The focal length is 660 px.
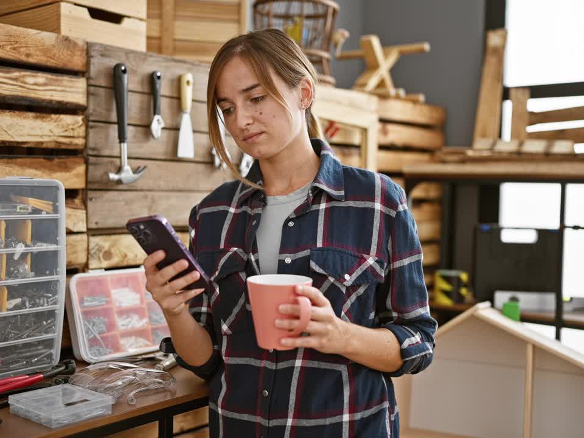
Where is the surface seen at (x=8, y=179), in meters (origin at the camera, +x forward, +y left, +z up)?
(1.49, 0.64, 0.09)

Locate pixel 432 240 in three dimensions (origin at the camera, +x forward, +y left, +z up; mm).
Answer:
(3656, -768, -118)

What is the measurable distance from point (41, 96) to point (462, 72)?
2633 mm

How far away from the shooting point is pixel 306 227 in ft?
4.49

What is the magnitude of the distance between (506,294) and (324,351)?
2.14m

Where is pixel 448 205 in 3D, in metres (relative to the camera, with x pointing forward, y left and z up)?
(3.67, -0.86, 0.07)

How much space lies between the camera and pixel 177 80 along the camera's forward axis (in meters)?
2.06

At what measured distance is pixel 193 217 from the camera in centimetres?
153

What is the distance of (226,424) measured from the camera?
4.57ft

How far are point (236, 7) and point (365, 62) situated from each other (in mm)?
1435

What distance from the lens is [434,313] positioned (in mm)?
3425

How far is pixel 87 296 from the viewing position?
1.81 m

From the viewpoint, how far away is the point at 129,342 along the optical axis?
1.83 m

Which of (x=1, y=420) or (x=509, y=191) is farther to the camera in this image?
(x=509, y=191)

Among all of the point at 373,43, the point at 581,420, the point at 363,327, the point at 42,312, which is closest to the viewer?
the point at 363,327

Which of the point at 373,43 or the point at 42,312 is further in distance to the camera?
the point at 373,43

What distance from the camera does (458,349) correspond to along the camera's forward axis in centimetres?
221

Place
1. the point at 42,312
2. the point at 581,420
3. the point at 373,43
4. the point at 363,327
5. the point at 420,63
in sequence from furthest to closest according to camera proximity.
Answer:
the point at 420,63, the point at 373,43, the point at 581,420, the point at 42,312, the point at 363,327

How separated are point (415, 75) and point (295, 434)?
9.68ft

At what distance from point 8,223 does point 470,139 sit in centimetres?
278

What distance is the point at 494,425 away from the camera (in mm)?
2141

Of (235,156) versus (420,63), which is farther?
(420,63)

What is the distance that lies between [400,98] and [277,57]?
2.17 metres
